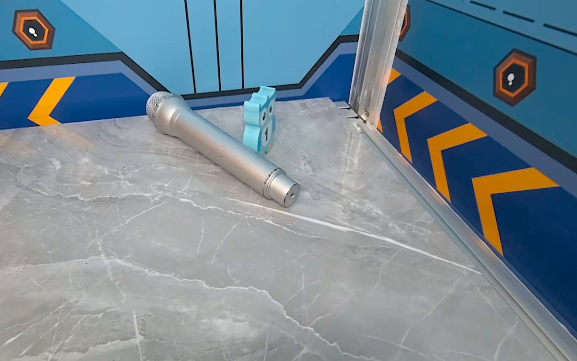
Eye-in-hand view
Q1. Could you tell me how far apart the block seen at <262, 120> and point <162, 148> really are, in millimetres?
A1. 136 mm

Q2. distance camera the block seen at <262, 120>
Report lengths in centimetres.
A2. 37.3 cm

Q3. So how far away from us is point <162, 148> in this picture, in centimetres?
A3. 41.1 cm

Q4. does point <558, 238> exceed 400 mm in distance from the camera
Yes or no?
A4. No

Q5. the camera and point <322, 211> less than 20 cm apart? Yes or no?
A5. No

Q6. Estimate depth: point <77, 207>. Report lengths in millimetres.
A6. 320 mm

